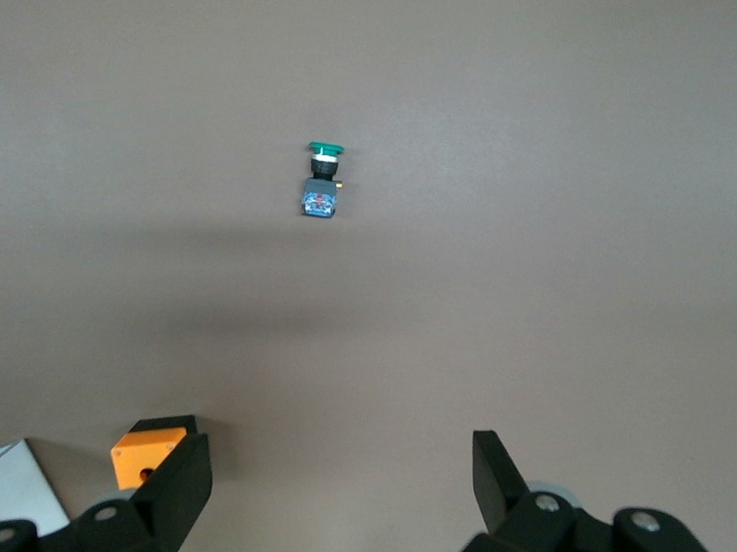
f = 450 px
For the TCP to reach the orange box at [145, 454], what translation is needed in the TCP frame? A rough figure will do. 236 millimeters to the left, 174 millimeters down, 310 millimeters forward
